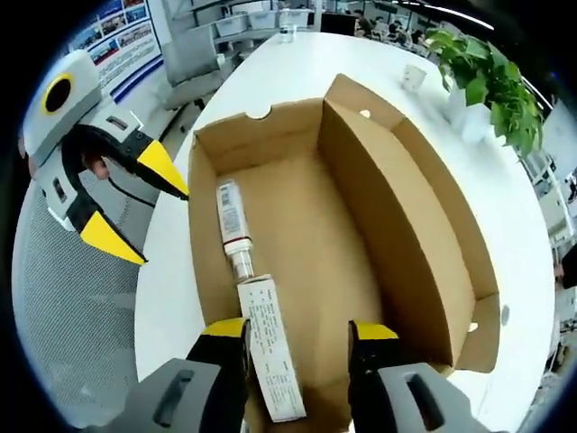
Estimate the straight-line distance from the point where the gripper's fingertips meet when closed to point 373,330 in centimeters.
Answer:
5.3

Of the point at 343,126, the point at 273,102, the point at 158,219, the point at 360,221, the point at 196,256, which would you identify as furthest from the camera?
the point at 273,102

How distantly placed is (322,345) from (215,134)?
0.823ft

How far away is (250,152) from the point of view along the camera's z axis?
8.62 inches

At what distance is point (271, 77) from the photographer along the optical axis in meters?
0.374

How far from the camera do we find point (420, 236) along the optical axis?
0.121 m

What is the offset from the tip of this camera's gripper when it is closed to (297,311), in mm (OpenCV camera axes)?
(-10, 26, 54)

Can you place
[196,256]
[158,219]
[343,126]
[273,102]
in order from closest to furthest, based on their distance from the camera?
[196,256] < [343,126] < [158,219] < [273,102]

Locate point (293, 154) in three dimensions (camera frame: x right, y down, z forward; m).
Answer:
(-0.005, -0.107, 0.251)

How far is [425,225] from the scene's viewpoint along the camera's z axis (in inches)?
5.44

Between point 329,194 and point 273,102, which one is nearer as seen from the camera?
point 329,194

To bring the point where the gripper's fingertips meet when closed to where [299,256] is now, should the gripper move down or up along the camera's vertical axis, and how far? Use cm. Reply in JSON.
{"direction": "up", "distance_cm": 2.8}

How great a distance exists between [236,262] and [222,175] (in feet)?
0.421

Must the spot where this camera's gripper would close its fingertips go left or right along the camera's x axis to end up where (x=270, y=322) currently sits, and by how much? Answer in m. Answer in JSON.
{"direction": "left", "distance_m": 0.029}

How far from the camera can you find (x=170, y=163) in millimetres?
101

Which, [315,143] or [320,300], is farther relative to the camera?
[315,143]

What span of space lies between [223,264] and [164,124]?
214.6cm

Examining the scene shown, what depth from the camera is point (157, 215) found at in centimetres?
22.9

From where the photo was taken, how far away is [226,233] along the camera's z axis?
0.184 metres

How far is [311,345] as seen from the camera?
167 mm

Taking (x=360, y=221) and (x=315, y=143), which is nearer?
(x=360, y=221)

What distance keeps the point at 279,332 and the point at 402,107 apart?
19.35 inches

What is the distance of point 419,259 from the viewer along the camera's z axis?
0.394 ft

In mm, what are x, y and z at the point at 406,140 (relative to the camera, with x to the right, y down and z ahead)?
(172, -144, 240)

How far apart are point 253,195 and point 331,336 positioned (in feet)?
0.611

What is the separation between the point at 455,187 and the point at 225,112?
42.1 cm

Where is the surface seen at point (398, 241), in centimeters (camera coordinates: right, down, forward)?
(8.4, 0.8, 14.2)
